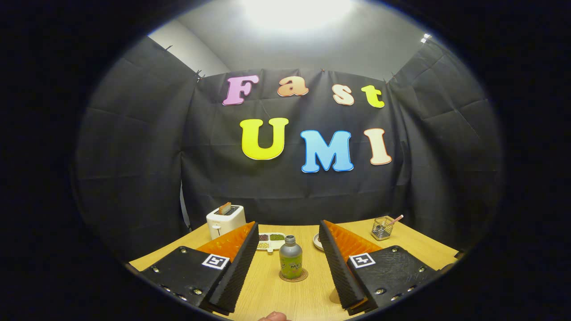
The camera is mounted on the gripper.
[INFO] viewer distance to the spot at pixel (343, 211): 848 mm
[INFO] estimated depth of the round brown coaster seen at (304, 275): 328 mm
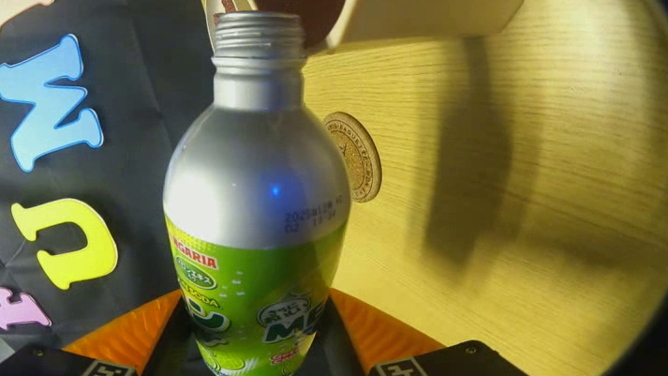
[INFO] viewer distance to the bottle seen at (256, 199): 76 mm
[INFO] estimated depth of the spot at pixel (450, 150): 187 mm
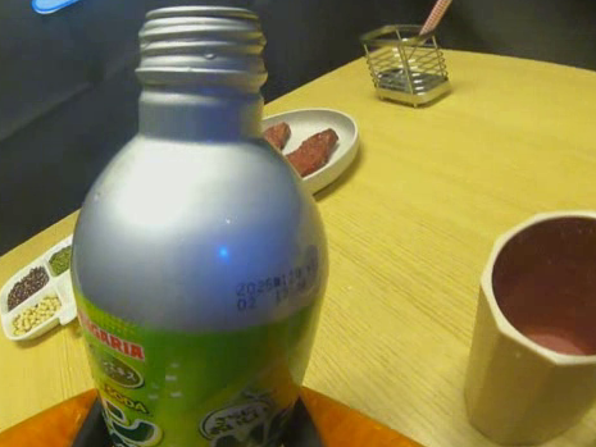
[INFO] viewer distance to the worktop seen at (521, 137): 396 mm
[INFO] estimated depth of the spot at pixel (300, 341): 97 mm
